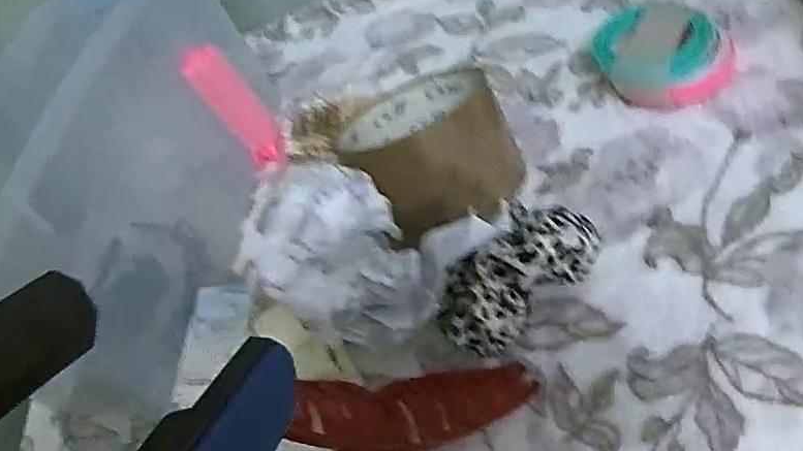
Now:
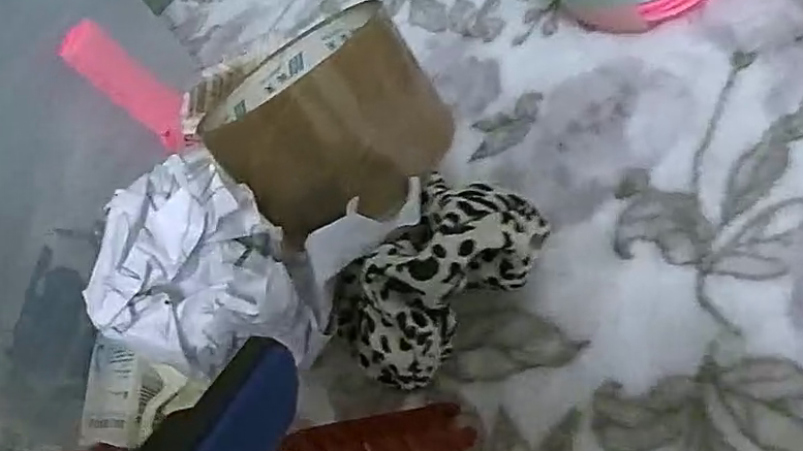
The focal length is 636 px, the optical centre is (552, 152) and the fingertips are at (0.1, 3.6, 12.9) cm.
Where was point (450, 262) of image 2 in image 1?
[547, 253]
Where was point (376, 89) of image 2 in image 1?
[479, 134]
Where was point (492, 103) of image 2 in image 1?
[552, 153]
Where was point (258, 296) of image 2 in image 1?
[396, 273]
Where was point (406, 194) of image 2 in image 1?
[499, 211]
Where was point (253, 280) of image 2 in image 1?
[392, 261]
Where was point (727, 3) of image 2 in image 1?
[733, 92]
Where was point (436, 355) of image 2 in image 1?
[519, 325]
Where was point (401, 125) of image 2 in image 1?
[491, 163]
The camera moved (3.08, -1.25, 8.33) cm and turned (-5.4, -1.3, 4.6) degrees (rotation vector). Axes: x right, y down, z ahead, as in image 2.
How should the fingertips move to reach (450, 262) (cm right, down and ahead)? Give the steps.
Same point in image 1: (547, 253)
Lens distortion: small
Corrected for the turn = (547, 253) rotated by (5.4, 1.3, -4.6) degrees = (567, 192)
Shift in x = 567 - 450 = 117 px
Pixels from centre = 567 - 552 = 15 px
Depth = (focal length * move right - pixels from centre * move ahead) / shift = (636 * 3.08 - 15 * 8.33) / 117 = (1958.88 - 124.95) / 117 = 1833.93 / 117 = 15.7 cm
Right of the camera = (x - centre x) * depth / focal length = (450 - 552) * 15.7 / 636 = -2.5 cm
Down from the camera = (y - centre y) * depth / focal length = (262 - 152) * 15.7 / 636 = 2.7 cm
Offset = (right, down, depth) - fingertips = (-2.5, 2.7, 15.7) - (0.1, 3.6, 12.9) = (-2.6, -0.9, 2.8) cm
If I closed now, would that point be between the fingertips? no
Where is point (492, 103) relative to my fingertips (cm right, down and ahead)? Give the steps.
Same point in image 1: (552, 153)
Lens distortion: small
Corrected for the turn = (552, 153) rotated by (5.4, 1.3, -4.6) degrees = (564, 92)
Shift in x = 564 - 492 = 72 px
Pixels from centre = 564 - 552 = 12 px
Depth = (focal length * move right - pixels from centre * move ahead) / shift = (636 * 3.08 - 12 * 8.33) / 72 = (1958.88 - 99.96) / 72 = 1858.92 / 72 = 25.8 cm
Right of the camera = (x - centre x) * depth / focal length = (492 - 552) * 25.8 / 636 = -2.4 cm
Down from the camera = (y - centre y) * depth / focal length = (103 - 152) * 25.8 / 636 = -2.0 cm
Offset = (right, down, depth) - fingertips = (-2.4, -2.0, 25.8) - (0.1, 3.6, 12.9) = (-2.5, -5.6, 12.9) cm
If I closed now, would that point be between the fingertips? no
